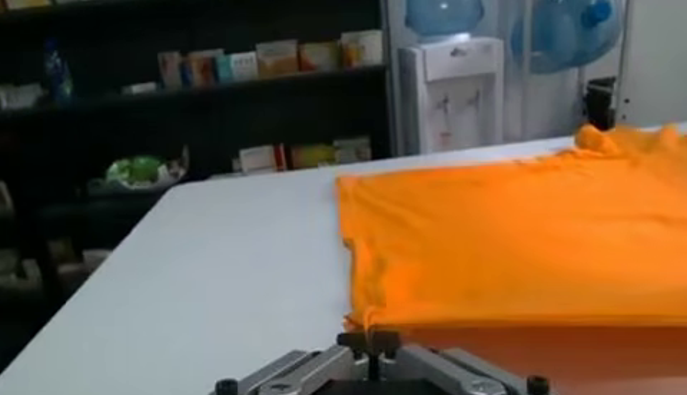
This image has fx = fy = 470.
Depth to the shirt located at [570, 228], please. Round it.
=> 43 cm.
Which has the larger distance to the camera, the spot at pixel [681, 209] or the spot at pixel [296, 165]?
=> The spot at pixel [296, 165].
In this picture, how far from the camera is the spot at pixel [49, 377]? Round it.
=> 32 cm.
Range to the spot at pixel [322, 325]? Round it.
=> 34 cm.
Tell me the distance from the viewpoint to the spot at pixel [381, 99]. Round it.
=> 193 cm.
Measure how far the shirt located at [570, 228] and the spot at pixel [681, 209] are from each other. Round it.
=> 11 cm.
